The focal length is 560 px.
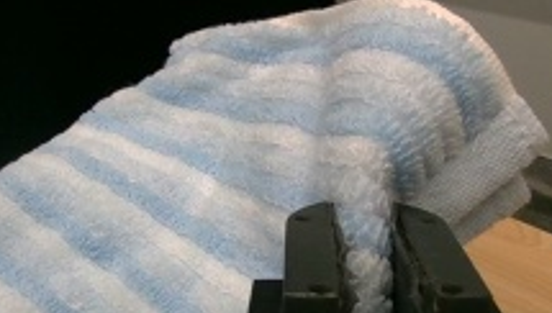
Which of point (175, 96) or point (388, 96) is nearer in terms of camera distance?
point (388, 96)

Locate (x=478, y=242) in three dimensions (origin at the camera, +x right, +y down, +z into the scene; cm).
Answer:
(15.9, 6.7, 42.3)

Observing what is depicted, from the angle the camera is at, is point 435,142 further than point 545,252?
No

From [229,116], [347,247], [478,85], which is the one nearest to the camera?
[347,247]

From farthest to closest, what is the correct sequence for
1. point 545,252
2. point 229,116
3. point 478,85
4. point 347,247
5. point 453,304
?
point 545,252
point 229,116
point 478,85
point 347,247
point 453,304

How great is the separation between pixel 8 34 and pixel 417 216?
37.55 inches

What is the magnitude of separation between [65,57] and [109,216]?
0.94 m

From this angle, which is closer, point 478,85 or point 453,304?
point 453,304

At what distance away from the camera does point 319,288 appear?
0.08 meters

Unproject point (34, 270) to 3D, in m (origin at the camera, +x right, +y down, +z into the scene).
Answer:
(-0.057, 0.027, 0.133)

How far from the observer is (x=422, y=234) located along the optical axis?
0.297 feet

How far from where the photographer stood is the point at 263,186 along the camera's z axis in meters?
0.13

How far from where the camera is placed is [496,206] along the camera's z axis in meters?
0.13

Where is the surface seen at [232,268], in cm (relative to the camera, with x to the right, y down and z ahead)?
(-0.9, 2.4, 11.7)

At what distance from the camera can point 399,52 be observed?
126 millimetres

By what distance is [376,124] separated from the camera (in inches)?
4.33

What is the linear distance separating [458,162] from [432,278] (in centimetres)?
5.2

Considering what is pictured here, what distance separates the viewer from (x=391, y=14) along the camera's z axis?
13.7cm

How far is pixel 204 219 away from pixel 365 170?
0.05 meters

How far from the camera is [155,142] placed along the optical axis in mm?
165

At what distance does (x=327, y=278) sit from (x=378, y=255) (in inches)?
0.71

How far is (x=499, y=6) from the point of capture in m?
1.28

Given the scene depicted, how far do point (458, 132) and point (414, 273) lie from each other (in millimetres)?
48
